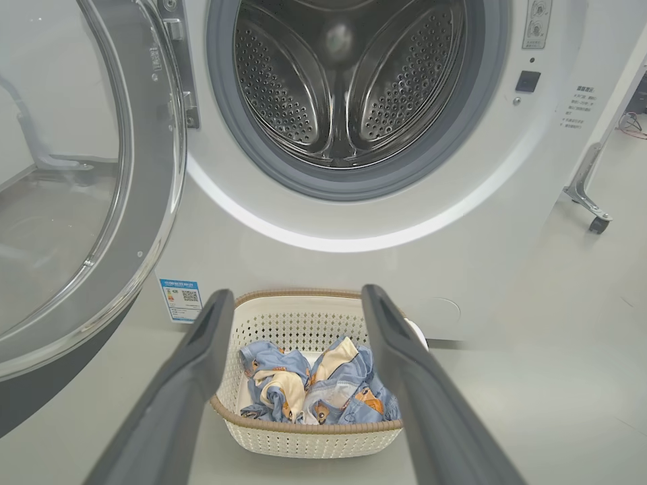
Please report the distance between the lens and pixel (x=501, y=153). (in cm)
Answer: 46
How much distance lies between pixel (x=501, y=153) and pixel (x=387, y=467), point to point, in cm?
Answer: 47
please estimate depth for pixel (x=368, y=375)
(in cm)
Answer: 49
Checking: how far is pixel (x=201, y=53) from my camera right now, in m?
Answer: 0.38
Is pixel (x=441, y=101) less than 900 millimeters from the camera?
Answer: Yes.
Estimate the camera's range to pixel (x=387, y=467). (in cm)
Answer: 47
